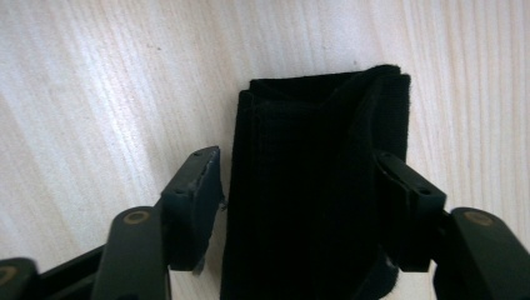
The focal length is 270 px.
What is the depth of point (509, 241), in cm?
5.7
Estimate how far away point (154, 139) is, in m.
0.11
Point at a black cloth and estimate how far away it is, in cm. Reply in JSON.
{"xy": [315, 121], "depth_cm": 8.7}
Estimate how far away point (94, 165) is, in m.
0.10
